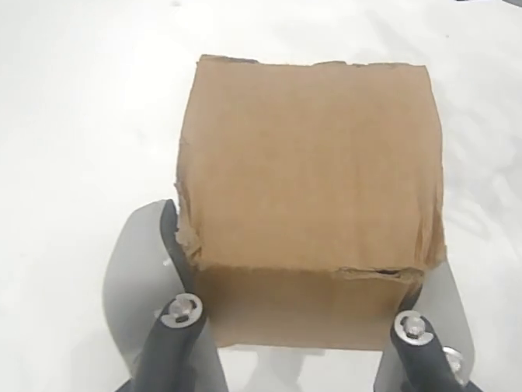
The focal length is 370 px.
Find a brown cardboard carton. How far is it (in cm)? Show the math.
Location: (309, 175)
Opposite edges: (179, 199), (440, 206)
Apparent size = √((440 − 179)² + (206 − 199)²) = 261 px
True size ≈ 6.9 cm
Distance from the camera = focal length × true size / apparent size = 370 × 6.9 / 261 = 9.8 cm
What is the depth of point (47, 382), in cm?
19.9
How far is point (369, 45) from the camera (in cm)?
33.6
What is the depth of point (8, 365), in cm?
19.7
